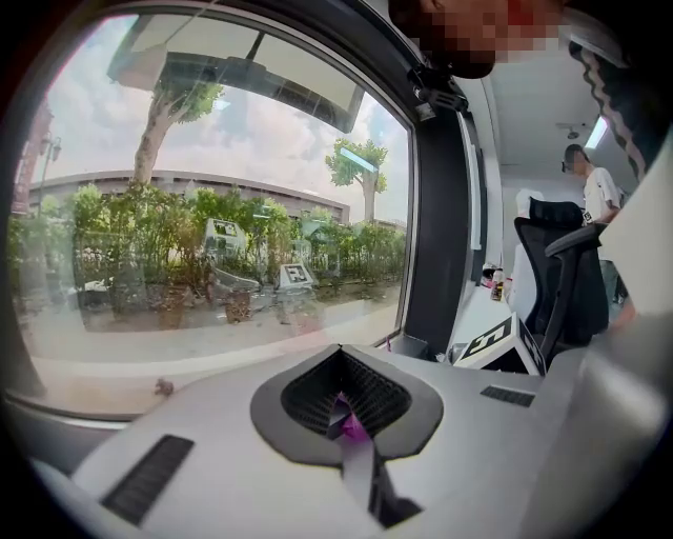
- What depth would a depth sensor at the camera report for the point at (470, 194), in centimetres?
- 26.2 cm.
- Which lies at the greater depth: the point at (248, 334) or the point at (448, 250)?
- The point at (448, 250).
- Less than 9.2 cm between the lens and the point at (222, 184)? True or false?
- False.
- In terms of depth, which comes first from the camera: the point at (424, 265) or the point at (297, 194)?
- The point at (297, 194).
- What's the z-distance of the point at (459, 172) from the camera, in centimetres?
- 26.2 cm.
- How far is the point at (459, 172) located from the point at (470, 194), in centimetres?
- 5.4 cm.
